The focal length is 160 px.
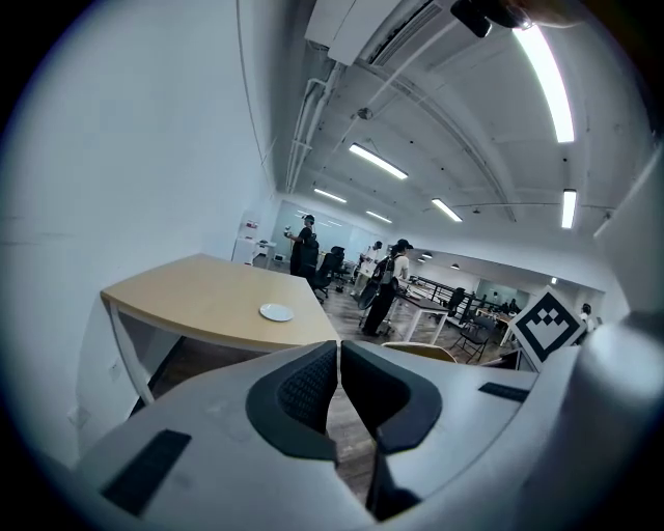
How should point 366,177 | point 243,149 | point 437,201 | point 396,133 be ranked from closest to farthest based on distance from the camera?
point 243,149
point 396,133
point 437,201
point 366,177

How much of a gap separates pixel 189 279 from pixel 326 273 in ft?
8.24

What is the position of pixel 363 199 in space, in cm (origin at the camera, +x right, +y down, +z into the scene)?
(103.5, -229.1, 516.4)

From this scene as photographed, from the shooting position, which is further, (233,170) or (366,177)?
(366,177)

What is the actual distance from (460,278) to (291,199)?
6.24 meters

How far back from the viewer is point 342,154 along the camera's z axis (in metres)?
3.44

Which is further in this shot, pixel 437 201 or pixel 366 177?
pixel 366 177

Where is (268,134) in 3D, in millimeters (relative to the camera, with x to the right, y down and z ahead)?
(-899, -1801, 1685)

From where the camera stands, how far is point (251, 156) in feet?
4.94

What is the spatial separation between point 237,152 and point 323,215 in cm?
400.2

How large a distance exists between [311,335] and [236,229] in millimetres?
2039

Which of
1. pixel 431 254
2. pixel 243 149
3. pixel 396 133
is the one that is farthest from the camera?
pixel 431 254

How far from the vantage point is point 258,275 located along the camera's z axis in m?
1.09

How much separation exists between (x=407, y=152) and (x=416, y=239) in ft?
10.01

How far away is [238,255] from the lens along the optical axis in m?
2.12

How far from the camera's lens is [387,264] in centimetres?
202.0

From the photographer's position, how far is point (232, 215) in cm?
165.5

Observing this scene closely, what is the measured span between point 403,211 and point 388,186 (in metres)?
1.38

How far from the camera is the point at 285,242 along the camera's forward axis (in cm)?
503.9

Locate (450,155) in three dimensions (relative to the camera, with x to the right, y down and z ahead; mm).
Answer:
(2200, -2083, 2178)

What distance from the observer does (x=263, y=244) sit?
10.148ft

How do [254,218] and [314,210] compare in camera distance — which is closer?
[254,218]

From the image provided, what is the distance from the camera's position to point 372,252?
397.8 cm
